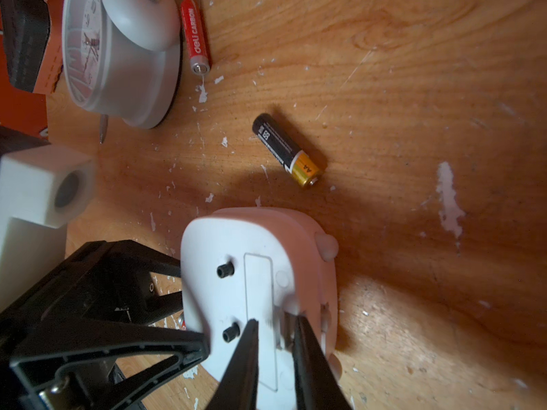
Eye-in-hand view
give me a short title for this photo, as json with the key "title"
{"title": "gripper, white device and loose batteries on a worn wooden table"}
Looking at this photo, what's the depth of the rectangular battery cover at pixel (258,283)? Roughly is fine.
104 millimetres
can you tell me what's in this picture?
black gripper fingers are by a white plastic device with two black knobs on it, on a scratched wooden table with a red battery, a black and gold battery and another round white object nearby.
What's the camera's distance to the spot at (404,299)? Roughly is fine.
105 millimetres
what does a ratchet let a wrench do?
turn a fastener one way without being repositioned
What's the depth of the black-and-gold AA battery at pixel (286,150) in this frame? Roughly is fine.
122 millimetres
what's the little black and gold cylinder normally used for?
powering small electronic devices
